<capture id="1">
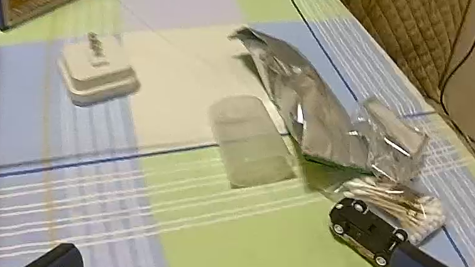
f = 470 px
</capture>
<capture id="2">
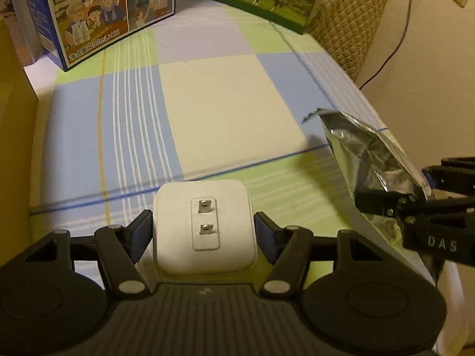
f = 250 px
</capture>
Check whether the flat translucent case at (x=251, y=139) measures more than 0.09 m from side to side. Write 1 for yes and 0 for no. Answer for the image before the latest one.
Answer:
0
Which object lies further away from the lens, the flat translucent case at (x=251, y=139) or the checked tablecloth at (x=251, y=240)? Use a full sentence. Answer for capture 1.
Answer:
Of the flat translucent case at (x=251, y=139) and the checked tablecloth at (x=251, y=240), the more distant from the viewpoint is the flat translucent case.
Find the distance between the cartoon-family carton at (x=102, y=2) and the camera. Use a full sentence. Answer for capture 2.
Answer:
From the lens, the cartoon-family carton at (x=102, y=2) is about 0.265 m away.
